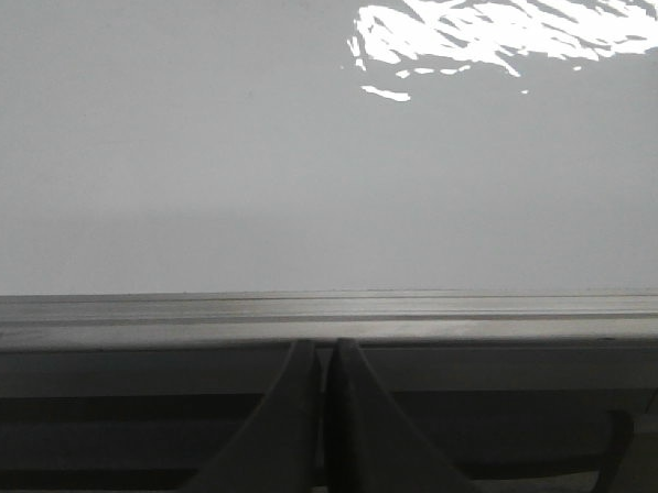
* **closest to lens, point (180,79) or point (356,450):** Point (356,450).
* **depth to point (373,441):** 7.7 centimeters.
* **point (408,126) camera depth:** 20.3 centimeters.
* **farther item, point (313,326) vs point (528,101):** Point (528,101).
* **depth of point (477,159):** 20.3 centimeters.
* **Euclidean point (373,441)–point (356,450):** 0.3 centimeters.
